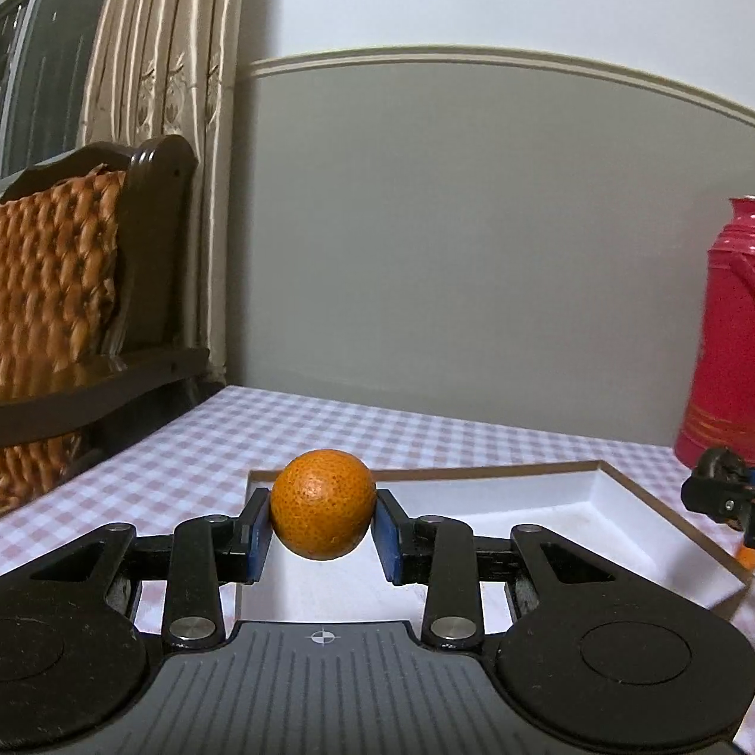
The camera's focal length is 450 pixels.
What's the grasp width for the orange fruit seen at (x=324, y=495)? Answer: The true width of the orange fruit seen at (x=324, y=495) is 3.3cm.
Camera distance of the shallow white box seen at (x=589, y=503)? Answer: Looking through the camera, the shallow white box seen at (x=589, y=503) is about 36.2cm away.
